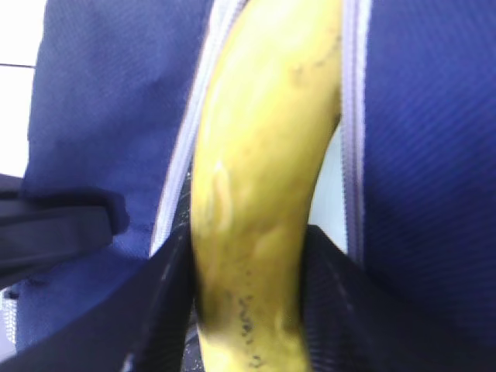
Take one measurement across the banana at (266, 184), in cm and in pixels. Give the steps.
True size ≈ 3.1 cm
Edge pixels: (192, 176), (314, 190)
Size in the image = √((314 - 192)² + (190 - 176)²) = 123 px
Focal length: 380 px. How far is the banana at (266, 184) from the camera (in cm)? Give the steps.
Depth = focal length × true size / size in the image = 380 × 3.1 / 123 = 9.6 cm
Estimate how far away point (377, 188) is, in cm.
8.4
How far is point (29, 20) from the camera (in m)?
0.588
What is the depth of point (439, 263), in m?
0.078
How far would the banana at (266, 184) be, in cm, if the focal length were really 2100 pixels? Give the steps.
Depth = focal length × true size / size in the image = 2100 × 3.1 / 123 = 52.9 cm
